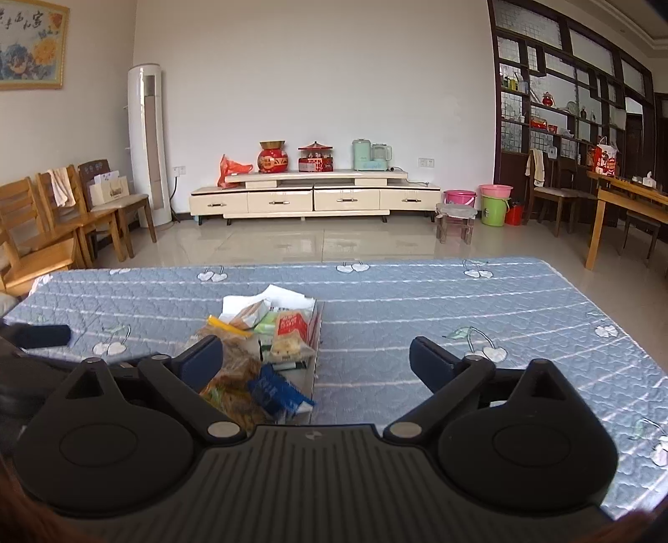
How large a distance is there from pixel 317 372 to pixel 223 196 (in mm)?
2439

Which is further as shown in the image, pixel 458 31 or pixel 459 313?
pixel 458 31

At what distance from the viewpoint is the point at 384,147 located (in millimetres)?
2471

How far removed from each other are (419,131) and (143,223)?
2.58 metres

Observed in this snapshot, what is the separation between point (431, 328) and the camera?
412 millimetres

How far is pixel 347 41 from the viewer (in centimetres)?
217.7

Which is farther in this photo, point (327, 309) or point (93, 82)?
point (93, 82)

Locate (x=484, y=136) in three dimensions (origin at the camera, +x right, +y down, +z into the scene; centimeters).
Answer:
(153.6, -118.7, 244.3)

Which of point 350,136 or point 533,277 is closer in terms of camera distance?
point 533,277

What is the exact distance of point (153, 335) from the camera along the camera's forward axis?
1.325 feet

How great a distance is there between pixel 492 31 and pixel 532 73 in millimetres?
609

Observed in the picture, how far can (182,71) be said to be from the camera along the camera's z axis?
2223 mm

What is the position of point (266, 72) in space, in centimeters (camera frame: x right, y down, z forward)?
(-44.9, -163.8, 228.8)

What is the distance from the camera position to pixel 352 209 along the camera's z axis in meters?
2.56

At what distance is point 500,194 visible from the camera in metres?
2.35

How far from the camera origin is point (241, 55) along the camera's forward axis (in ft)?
7.25

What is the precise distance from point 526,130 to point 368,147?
5.526ft

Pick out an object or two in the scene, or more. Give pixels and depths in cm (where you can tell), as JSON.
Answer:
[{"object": "shallow cardboard box", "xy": [314, 333]}, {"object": "red jar", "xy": [273, 156], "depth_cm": 251.2}, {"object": "small stool", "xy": [454, 216]}, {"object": "blue quilted tabletop", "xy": [417, 300], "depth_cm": 48.3}, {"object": "heaped snack packets", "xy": [267, 355]}]
